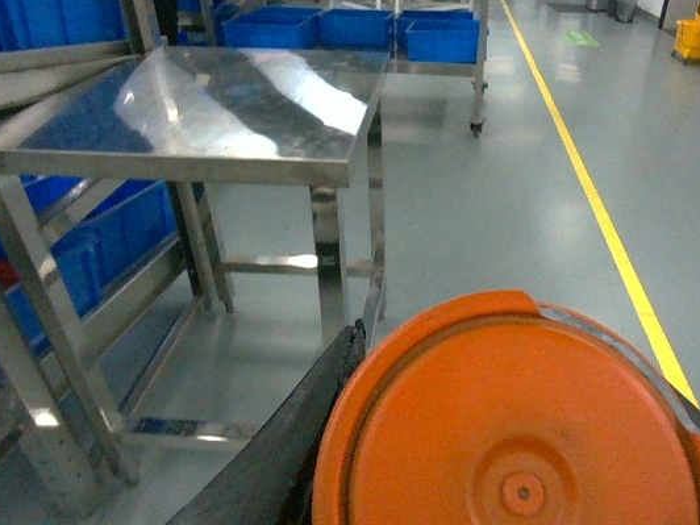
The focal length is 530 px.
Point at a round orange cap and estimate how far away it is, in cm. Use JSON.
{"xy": [520, 421], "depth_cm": 6.4}
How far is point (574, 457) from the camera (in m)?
0.07
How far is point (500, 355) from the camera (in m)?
0.07
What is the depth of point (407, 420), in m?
0.07
